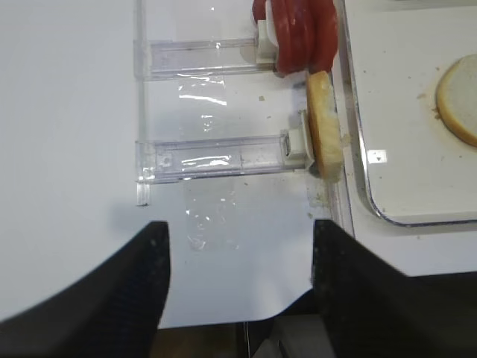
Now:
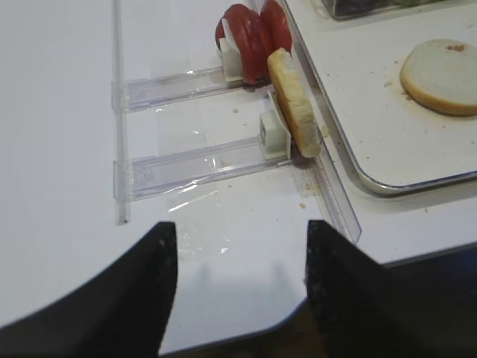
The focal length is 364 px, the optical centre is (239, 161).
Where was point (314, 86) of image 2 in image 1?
[347, 83]
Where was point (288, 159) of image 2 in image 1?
[305, 168]
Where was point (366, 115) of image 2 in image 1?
[390, 130]
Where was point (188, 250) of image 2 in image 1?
[202, 242]
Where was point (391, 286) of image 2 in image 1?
on the gripper
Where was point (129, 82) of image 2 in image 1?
[152, 42]
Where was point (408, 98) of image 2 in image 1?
[436, 117]
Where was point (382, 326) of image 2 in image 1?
on the gripper
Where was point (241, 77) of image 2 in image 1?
[273, 62]
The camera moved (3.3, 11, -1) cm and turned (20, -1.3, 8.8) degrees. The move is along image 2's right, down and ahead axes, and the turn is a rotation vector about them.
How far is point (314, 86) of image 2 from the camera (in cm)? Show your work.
Same point in image 1: (347, 83)
Lens distortion: small
Without the rotation = (347, 83) rotated by (-20, 1.3, -8.8) degrees = (350, 195)
Parallax in y = 195 - 86 = 109 px
Pixels from centre = 195 - 161 = 34 px
Depth = (focal length * move down - pixels from centre * move ahead) / parallax = (364 * 11 - 34 * (-1)) / 109 = (4004 - (-34)) / 109 = 4038 / 109 = 37.0 cm
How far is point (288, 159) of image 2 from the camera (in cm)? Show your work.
Same point in image 1: (305, 168)
Lens distortion: small
Without the rotation = (305, 168) rotated by (-20, 1.3, -8.8) degrees = (329, 289)
Parallax in y = 289 - 159 = 130 px
Pixels from centre = 289 - 161 = 128 px
Depth = (focal length * move down - pixels from centre * move ahead) / parallax = (364 * 11 - 128 * (-1)) / 130 = (4004 - (-128)) / 130 = 4132 / 130 = 31.8 cm
